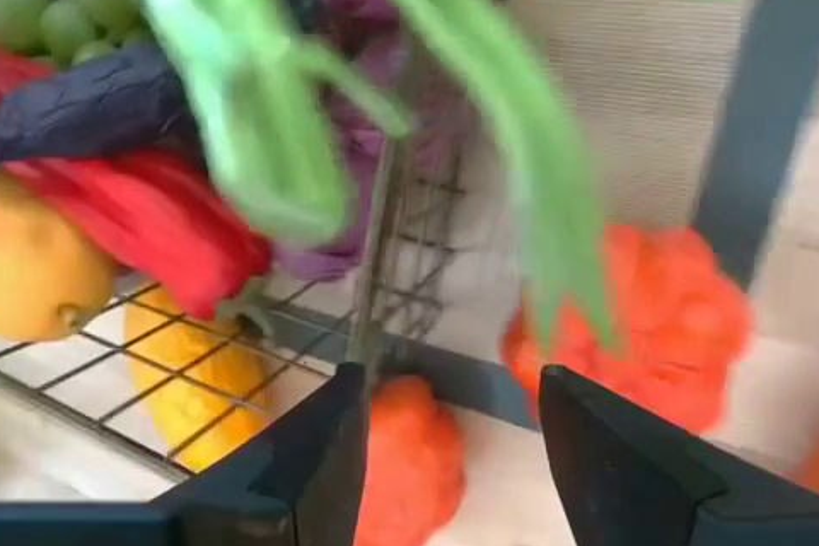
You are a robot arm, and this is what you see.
Is the red chili at x=147, y=210 less than 5 centimetres from where the fingers end? Return a boolean. False
